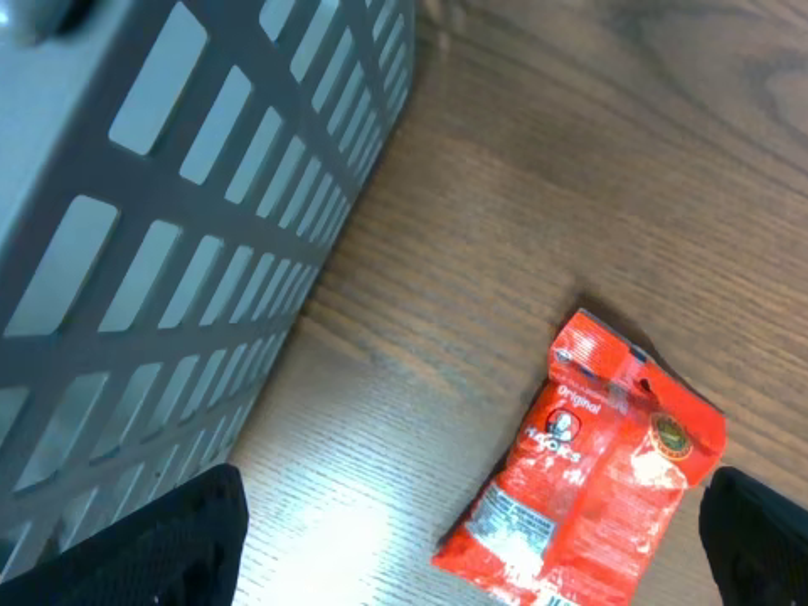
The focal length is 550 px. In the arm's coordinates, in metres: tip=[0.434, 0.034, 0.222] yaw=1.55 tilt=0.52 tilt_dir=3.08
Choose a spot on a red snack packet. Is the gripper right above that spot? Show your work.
Red snack packet: at (618, 445)
Where the gripper would land: (458, 386)
Offset right in the image: about 0.085 m
Offset up in the image: about -0.027 m
Image right, in the arm's axes = (cos(yaw), sin(yaw)) = (cos(1.55), sin(1.55)) = (0.021, 1.000)
Image up, in the arm's axes = (-sin(yaw), cos(yaw)) = (-1.000, 0.021)
Move = offset right * image right + offset up * image up = 0.085 * (0.021, 1.000) + (-0.027) * (-1.000, 0.021) = (0.029, 0.084) m
Target = tip + move = (0.434, 0.034) + (0.029, 0.084) = (0.463, 0.118) m
Distance to move = sqrt(0.029^2 + 0.084^2) = 0.089 m
Lined up (within 0.02 m)? 0.089 >= 0.02, so no
